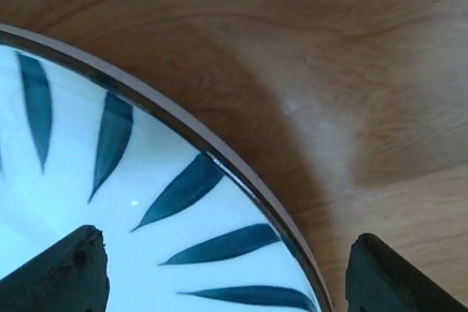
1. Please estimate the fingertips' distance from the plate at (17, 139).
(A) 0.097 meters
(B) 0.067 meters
B
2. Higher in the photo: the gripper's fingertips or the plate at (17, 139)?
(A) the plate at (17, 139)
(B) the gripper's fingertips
A
